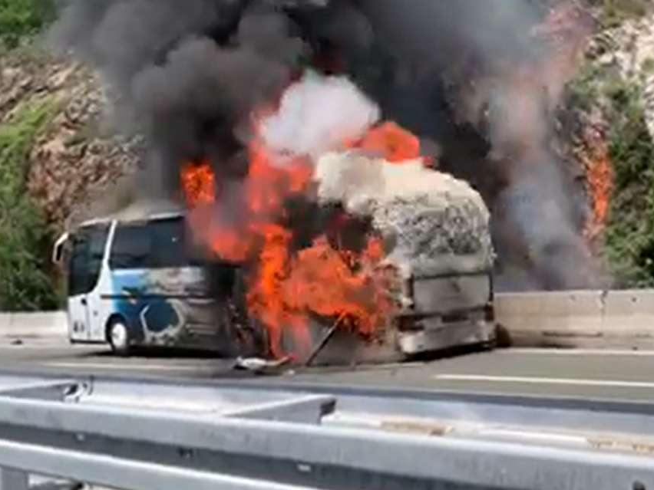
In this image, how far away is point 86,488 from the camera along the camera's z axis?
494cm

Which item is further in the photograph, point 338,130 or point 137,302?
point 137,302

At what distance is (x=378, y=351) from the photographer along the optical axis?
53.0 feet

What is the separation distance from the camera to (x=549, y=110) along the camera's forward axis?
26.8 m

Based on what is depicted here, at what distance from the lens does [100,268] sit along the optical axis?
23480 mm

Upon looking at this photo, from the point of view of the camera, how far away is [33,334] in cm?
3009

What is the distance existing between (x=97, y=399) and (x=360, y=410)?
1289mm

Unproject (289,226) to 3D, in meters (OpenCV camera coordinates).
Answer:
(-0.45, -0.22, 16.29)

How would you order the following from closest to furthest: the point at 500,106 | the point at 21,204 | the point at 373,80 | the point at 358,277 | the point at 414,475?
the point at 414,475 < the point at 358,277 < the point at 373,80 < the point at 500,106 < the point at 21,204

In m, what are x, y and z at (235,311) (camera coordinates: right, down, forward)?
(-1.19, 0.87, 18.07)

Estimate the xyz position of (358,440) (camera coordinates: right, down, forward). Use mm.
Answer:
(82, 504, 3586)

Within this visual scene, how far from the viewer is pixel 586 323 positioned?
17.3 metres

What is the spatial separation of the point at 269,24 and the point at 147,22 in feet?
5.82

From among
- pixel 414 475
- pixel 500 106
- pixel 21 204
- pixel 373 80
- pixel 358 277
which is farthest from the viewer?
pixel 21 204

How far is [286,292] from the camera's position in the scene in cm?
1636

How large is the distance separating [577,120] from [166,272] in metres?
9.75

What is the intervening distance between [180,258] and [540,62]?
903cm

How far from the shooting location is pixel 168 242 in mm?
21113

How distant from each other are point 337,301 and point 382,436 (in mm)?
12251

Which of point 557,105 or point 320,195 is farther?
point 557,105

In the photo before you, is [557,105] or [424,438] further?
[557,105]

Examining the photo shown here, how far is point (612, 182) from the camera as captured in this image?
86.0ft

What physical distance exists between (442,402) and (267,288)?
39.4 ft
